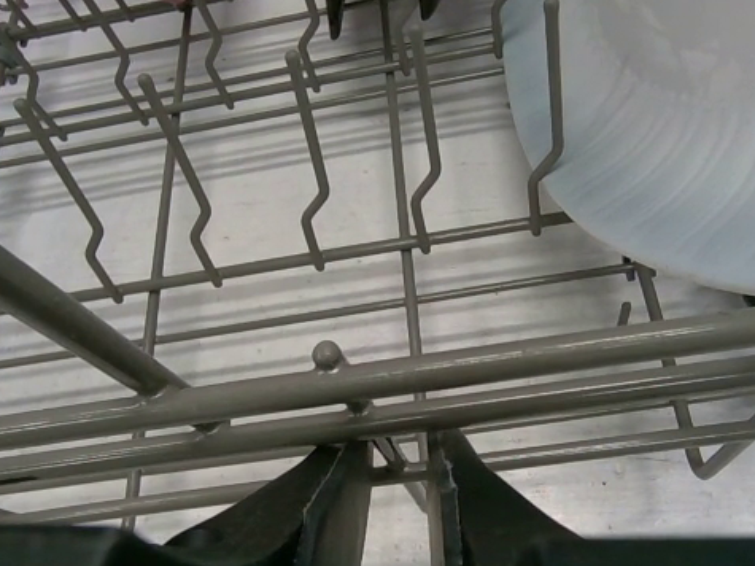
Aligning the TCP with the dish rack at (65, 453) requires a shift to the left.
